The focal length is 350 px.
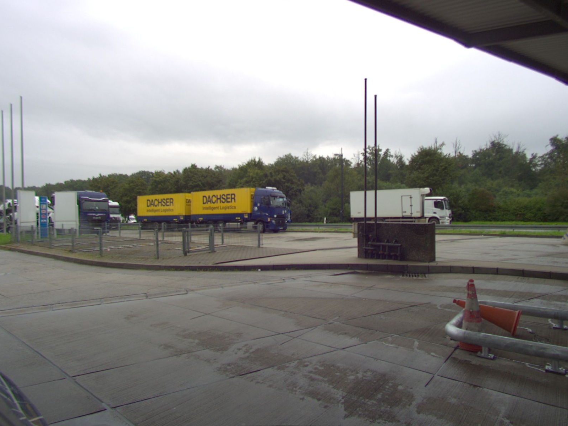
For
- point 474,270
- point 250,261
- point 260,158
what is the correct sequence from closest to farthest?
1. point 474,270
2. point 250,261
3. point 260,158

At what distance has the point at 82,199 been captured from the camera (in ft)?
96.1

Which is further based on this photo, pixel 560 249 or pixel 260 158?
pixel 260 158

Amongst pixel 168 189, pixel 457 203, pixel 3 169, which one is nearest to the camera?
pixel 3 169

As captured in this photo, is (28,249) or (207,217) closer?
(28,249)

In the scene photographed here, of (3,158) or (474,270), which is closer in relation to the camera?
(474,270)

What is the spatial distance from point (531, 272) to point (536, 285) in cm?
106

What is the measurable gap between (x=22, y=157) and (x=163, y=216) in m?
14.5

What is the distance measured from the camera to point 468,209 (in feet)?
136

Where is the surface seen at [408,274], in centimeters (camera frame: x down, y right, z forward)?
(151, 318, 900)

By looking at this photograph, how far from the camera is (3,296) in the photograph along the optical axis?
6.92m

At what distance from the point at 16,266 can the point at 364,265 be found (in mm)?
11259

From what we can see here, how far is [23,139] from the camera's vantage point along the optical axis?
1000 inches

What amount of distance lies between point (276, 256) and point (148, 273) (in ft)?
13.0

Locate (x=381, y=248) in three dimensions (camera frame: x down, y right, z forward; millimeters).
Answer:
(1019, 2839, 10348)

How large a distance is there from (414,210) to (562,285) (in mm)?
29429

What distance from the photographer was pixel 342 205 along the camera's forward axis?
146 ft

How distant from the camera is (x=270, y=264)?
9727 mm

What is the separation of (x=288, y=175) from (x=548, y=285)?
4827 cm

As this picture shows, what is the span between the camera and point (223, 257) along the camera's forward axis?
11.6 meters

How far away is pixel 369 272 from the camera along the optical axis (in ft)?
30.5

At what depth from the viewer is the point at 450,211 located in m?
34.5

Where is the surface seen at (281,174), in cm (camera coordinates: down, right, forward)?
(-576, -35, 5404)
